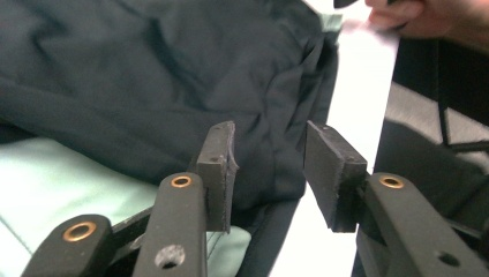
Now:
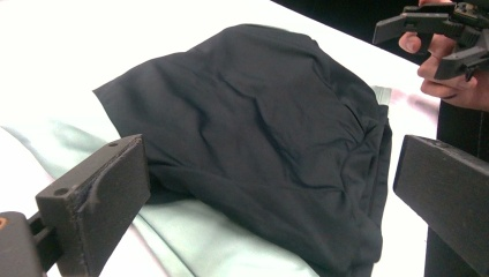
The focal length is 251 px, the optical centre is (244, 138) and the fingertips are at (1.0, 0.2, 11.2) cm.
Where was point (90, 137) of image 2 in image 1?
out of view
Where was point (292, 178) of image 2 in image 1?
[188, 101]
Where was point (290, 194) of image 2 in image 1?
[179, 118]
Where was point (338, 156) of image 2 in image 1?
[262, 77]
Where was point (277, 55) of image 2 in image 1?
out of view
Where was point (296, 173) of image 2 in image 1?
[199, 97]
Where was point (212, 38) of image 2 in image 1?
out of view
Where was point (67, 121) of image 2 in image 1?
out of view
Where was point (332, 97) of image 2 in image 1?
[265, 17]
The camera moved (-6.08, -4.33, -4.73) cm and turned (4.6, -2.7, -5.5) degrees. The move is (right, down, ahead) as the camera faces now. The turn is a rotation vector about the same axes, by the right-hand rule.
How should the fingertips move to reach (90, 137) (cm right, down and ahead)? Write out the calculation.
Match in image 1: out of view, so can't triangulate
Depth by eye: about 17.2 cm
Right of the camera: about -10.7 cm
Down from the camera: about 0.0 cm
From the fingertips = (right, down, depth) - fingertips = (-10.7, 0.0, 17.2) - (1.0, 0.2, 11.2) = (-11.7, -0.2, 6.0) cm
Between the fingers? no
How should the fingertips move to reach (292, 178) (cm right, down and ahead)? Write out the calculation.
Match in image 1: (188, 101)
Lens distortion: small
With the camera's turn undone = (188, 101) rotated by (-4.6, 2.7, 5.5) degrees = (204, 117)
Parallax in x = 204 - 292 = -88 px
Pixels from centre = 204 - 244 = -40 px
Depth = (focal length * move right - pixels from centre * move ahead) / parallax = (251 * (-6.08) - (-40) * (-4.73)) / (-88) = (-1526.08 - 189.2) / (-88) = -1715.28 / (-88) = 19.5 cm
Right of the camera = (x - centre x) * depth / focal length = (292 - 244) * 19.5 / 251 = 3.7 cm
Down from the camera = (y - centre y) * depth / focal length = (178 - 138) * 19.5 / 251 = 3.1 cm
From the fingertips = (right, down, depth) - fingertips = (3.7, 3.1, 19.5) - (1.0, 0.2, 11.2) = (2.7, 2.9, 8.3) cm
Between the fingers? no
